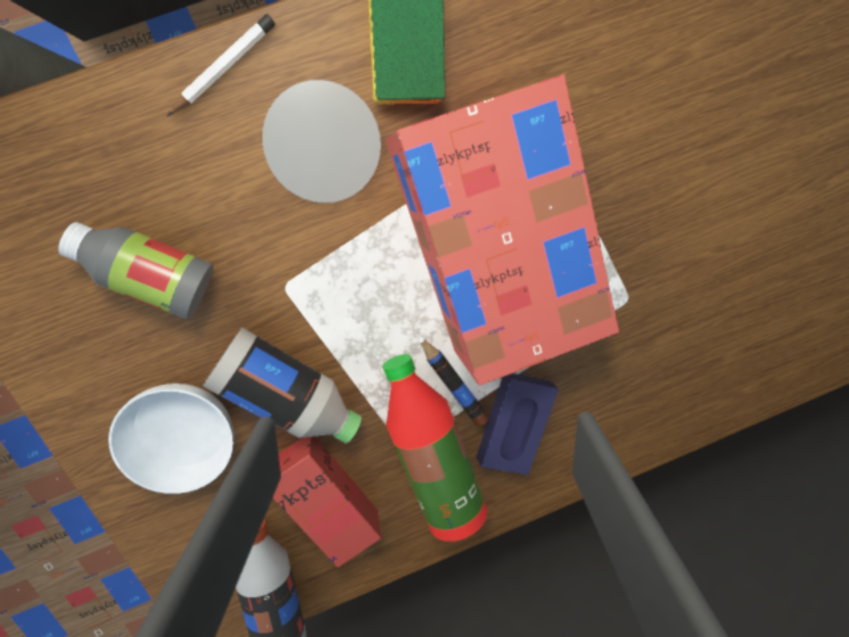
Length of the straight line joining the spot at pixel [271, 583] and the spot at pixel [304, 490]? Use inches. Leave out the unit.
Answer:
4
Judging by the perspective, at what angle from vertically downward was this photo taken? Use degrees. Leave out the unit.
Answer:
18
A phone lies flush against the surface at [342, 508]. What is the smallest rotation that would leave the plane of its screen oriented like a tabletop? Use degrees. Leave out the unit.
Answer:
1
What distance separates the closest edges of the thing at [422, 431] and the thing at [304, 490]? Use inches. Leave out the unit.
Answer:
2
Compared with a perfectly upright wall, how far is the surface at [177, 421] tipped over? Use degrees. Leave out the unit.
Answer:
90
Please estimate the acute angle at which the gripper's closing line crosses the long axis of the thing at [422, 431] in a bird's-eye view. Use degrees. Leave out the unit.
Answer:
71
